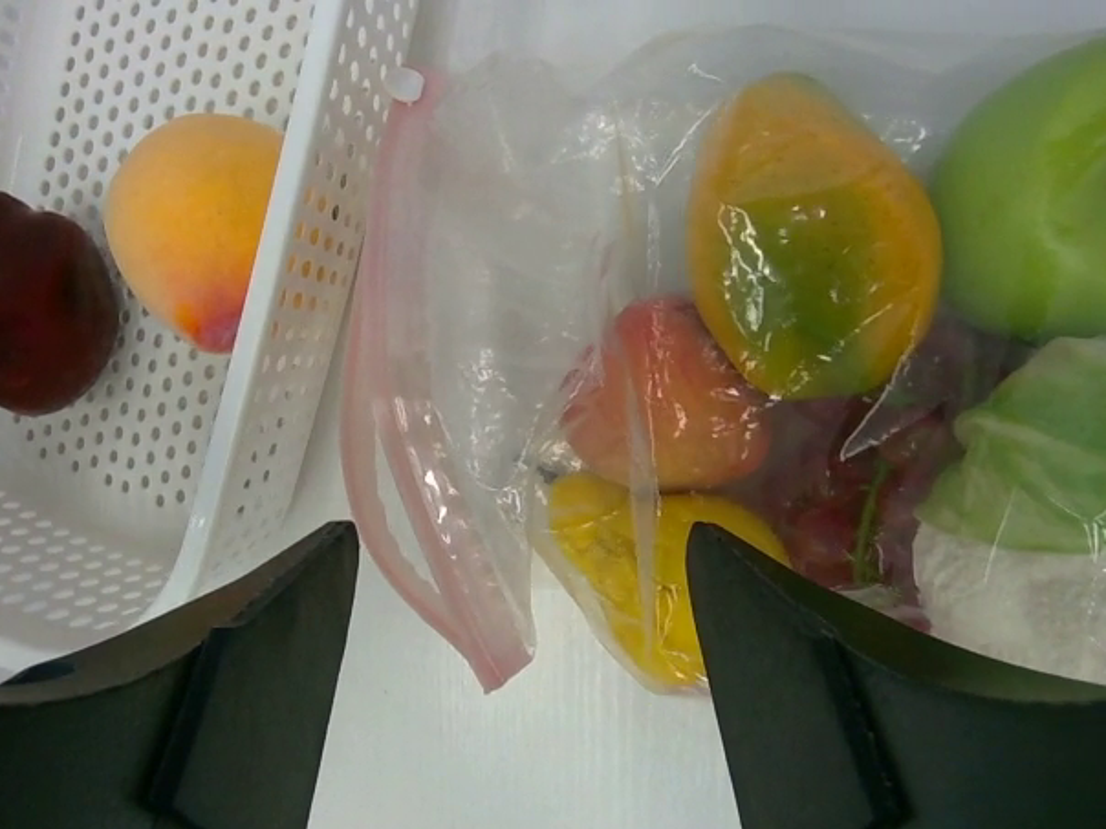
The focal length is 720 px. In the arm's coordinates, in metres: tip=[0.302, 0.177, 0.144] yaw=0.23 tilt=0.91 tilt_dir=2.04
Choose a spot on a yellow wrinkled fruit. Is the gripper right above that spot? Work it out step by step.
Yellow wrinkled fruit: at (590, 511)
Spot straight below the gripper: (602, 507)
Error right in the image ≈ -0.005 m
Error up in the image ≈ -0.002 m
Image right, in the arm's axes = (cos(yaw), sin(yaw)) = (cos(0.23), sin(0.23)) = (0.974, 0.228)
Image up, in the arm's axes = (-sin(yaw), cos(yaw)) = (-0.228, 0.974)
Move = error right × image right + error up × image up = -0.005 × (0.974, 0.228) + (-0.002) × (-0.228, 0.974) = (-0.004, -0.003) m
New position = tip + move = (0.302, 0.177) + (-0.004, -0.003) = (0.298, 0.174) m
Distance to move = √((-0.004)² + (-0.003)²) = 0.005 m
Lined up (within 0.02 m)? 0.005 < 0.02, so yes
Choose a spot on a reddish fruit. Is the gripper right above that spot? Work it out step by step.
Reddish fruit: at (26, 297)
Spot straight below the gripper: (602, 507)
Error right in the image ≈ -0.224 m
Error up in the image ≈ 0.080 m
Image right, in the arm's axes = (cos(yaw), sin(yaw)) = (cos(0.23), sin(0.23)) = (0.974, 0.228)
Image up, in the arm's axes = (-sin(yaw), cos(yaw)) = (-0.228, 0.974)
Move = error right × image right + error up × image up = -0.224 × (0.974, 0.228) + 0.080 × (-0.228, 0.974) = (-0.236, 0.027) m
New position = tip + move = (0.302, 0.177) + (-0.236, 0.027) = (0.066, 0.204) m
Distance to move = √((-0.236)² + 0.027²) = 0.238 m
Lined up (within 0.02 m)? 0.238 ≥ 0.02, so no
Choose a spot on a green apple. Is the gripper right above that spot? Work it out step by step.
Green apple: at (1019, 183)
Spot straight below the gripper: (602, 507)
Error right in the image ≈ 0.110 m
Error up in the image ≈ 0.083 m
Image right, in the arm's axes = (cos(yaw), sin(yaw)) = (cos(0.23), sin(0.23)) = (0.974, 0.228)
Image up, in the arm's axes = (-sin(yaw), cos(yaw)) = (-0.228, 0.974)
Move = error right × image right + error up × image up = 0.110 × (0.974, 0.228) + 0.083 × (-0.228, 0.974) = (0.088, 0.106) m
New position = tip + move = (0.302, 0.177) + (0.088, 0.106) = (0.390, 0.283) m
Distance to move = √(0.088² + 0.106²) = 0.138 m
Lined up (within 0.02 m)? 0.138 ≥ 0.02, so no
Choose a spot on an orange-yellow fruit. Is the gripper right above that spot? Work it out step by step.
Orange-yellow fruit: at (193, 187)
Spot straight below the gripper: (602, 507)
Error right in the image ≈ -0.124 m
Error up in the image ≈ 0.104 m
Image right, in the arm's axes = (cos(yaw), sin(yaw)) = (cos(0.23), sin(0.23)) = (0.974, 0.228)
Image up, in the arm's axes = (-sin(yaw), cos(yaw)) = (-0.228, 0.974)
Move = error right × image right + error up × image up = -0.124 × (0.974, 0.228) + 0.104 × (-0.228, 0.974) = (-0.144, 0.073) m
New position = tip + move = (0.302, 0.177) + (-0.144, 0.073) = (0.158, 0.250) m
Distance to move = √((-0.144)² + 0.073²) = 0.161 m
Lined up (within 0.02 m)? 0.161 ≥ 0.02, so no
